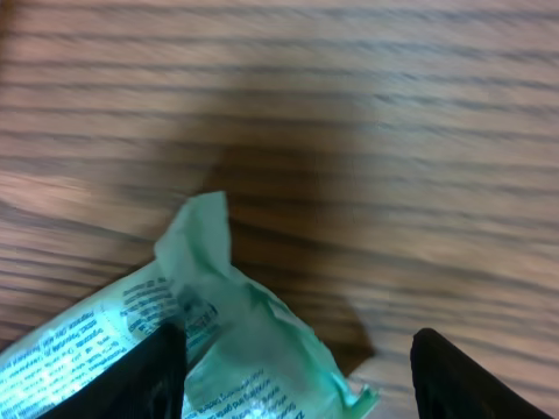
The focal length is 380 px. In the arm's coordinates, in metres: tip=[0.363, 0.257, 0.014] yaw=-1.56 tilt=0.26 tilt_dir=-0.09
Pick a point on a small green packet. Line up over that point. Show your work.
Small green packet: at (266, 376)
Going straight down, the gripper lands at: (308, 311)
Offset right in the image ≈ -0.011 m
Offset up in the image ≈ -0.008 m
Image right, in the arm's axes = (cos(yaw), sin(yaw)) = (cos(-1.56), sin(-1.56)) = (0.011, -1.000)
Image up, in the arm's axes = (-sin(yaw), cos(yaw)) = (1.000, 0.011)
Move = offset right × image right + offset up × image up = -0.011 × (0.011, -1.000) + (-0.008) × (1.000, 0.011) = (-0.008, 0.011) m
New position = tip + move = (0.363, 0.257) + (-0.008, 0.011) = (0.355, 0.268) m
Distance to move = √((-0.008)² + 0.011²) = 0.014 m
Lined up already (within 0.02 m)? 0.014 < 0.02, so yes
